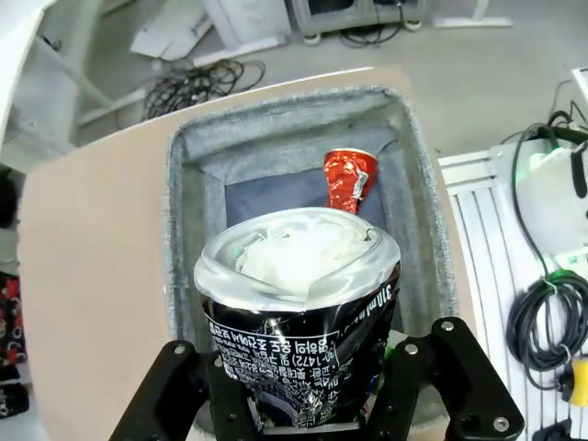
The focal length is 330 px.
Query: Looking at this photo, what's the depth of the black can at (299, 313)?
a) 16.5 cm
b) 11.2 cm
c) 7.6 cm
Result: c
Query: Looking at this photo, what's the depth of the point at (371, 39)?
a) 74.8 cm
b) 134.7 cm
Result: b
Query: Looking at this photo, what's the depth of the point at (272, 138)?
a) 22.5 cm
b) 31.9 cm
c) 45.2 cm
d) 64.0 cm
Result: b
